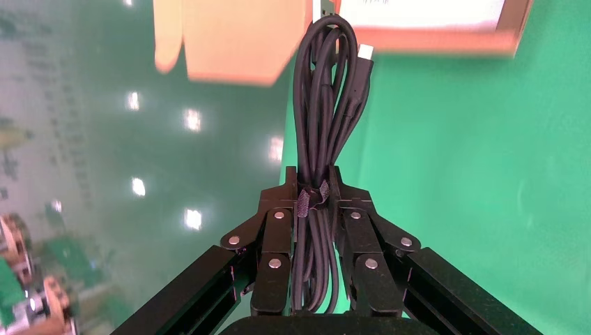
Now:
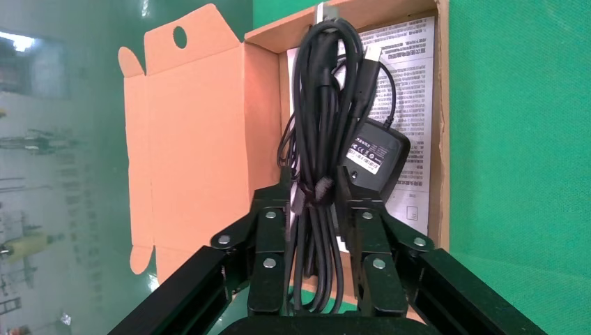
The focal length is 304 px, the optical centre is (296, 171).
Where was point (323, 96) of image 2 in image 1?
moved
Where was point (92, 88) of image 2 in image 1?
out of view
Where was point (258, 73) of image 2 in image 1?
out of view
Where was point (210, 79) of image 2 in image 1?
out of view
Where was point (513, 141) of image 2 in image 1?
out of view
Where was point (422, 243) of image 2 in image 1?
on the gripper
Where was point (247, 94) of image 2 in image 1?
out of view
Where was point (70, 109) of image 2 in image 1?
out of view
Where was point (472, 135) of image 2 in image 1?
out of view
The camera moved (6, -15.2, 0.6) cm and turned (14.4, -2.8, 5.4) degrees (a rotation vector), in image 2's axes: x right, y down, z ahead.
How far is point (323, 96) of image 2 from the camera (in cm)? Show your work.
Match in image 1: it moved, so can't triangulate
Depth by eye ≈ 14.6 cm
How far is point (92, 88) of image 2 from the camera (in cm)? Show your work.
Match in image 1: out of view, so can't triangulate
Depth by eye ≈ 56.0 cm
